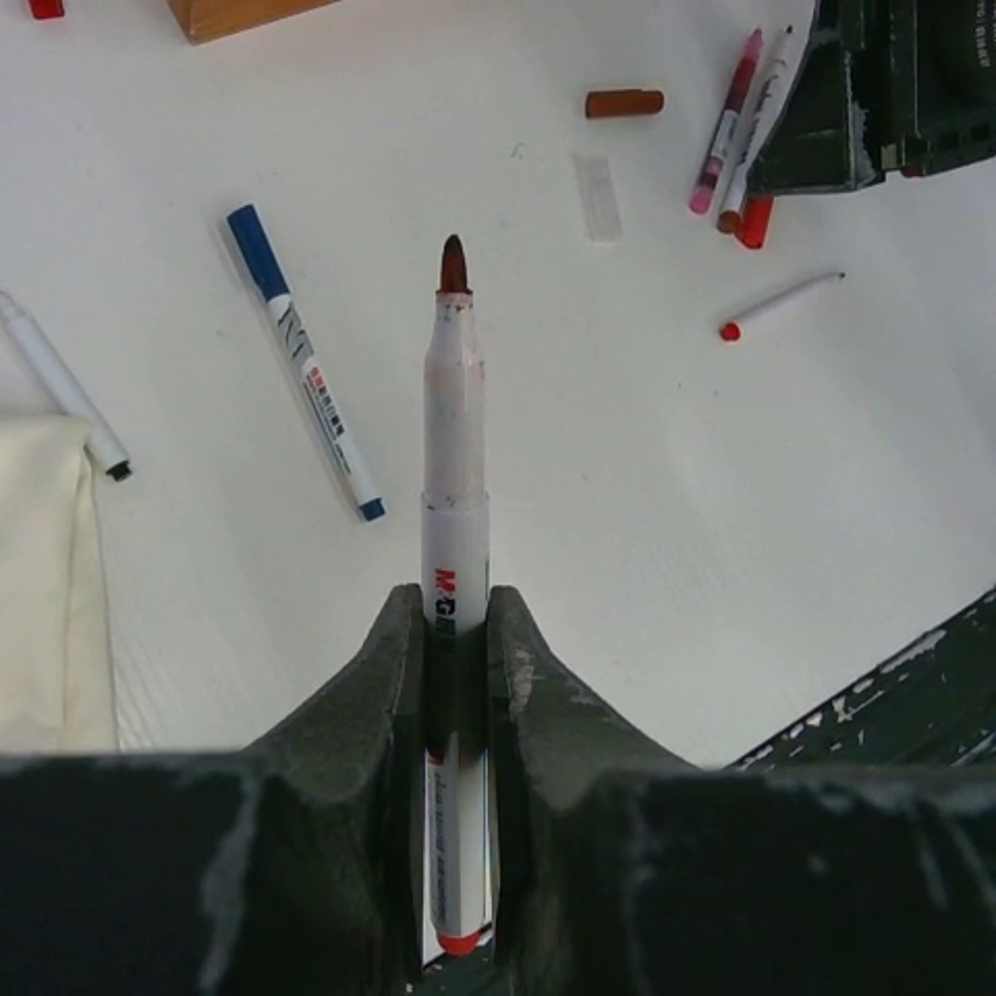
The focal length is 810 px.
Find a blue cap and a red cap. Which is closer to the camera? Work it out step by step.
Blue cap: pixel (243, 223), depth ≈ 32.8 cm
Red cap: pixel (752, 233), depth ≈ 41.0 cm
Compare the depths: 32.8 < 41.0
Closer to the camera: blue cap
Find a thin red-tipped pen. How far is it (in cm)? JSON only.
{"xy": [455, 281], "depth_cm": 10.0}
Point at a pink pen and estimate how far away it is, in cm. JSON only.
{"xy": [729, 123], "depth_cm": 41.3}
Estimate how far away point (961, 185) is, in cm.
47.1
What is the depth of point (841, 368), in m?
0.425
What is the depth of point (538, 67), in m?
0.392
